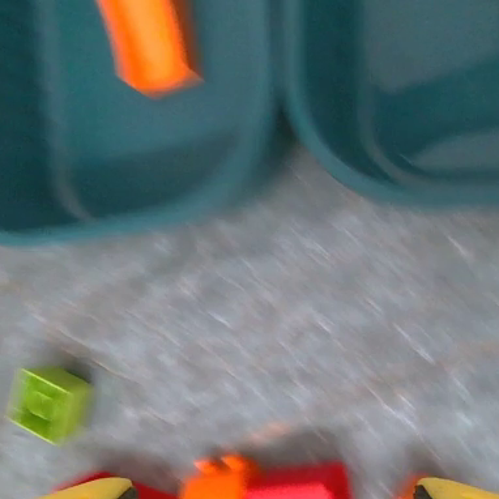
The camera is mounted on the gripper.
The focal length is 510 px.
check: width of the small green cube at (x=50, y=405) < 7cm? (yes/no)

yes

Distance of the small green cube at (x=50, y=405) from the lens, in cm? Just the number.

27.3

